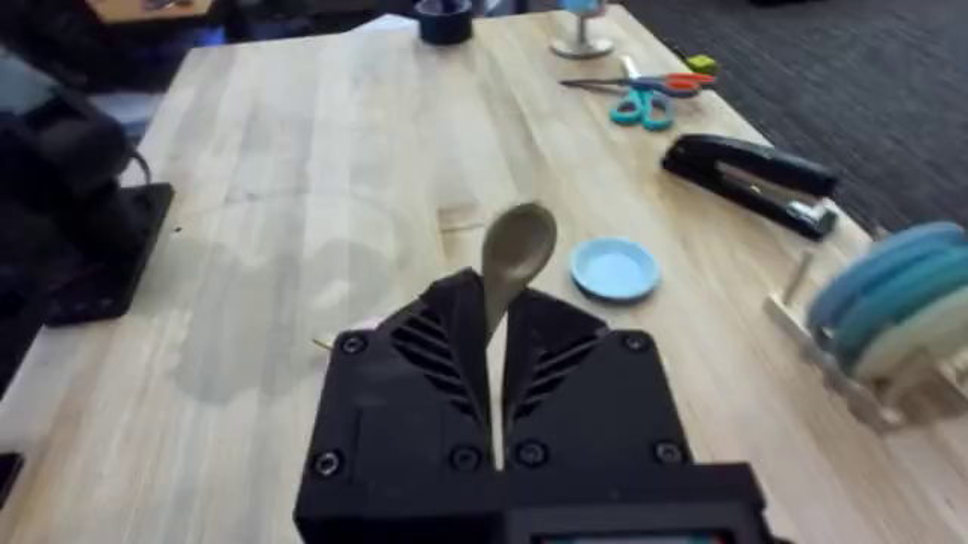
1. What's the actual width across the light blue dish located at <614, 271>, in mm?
79 millimeters.
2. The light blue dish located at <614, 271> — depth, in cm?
50.3 centimeters.
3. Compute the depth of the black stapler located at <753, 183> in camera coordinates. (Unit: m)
0.560 meters.
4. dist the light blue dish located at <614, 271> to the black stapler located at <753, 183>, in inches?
7.3 inches.
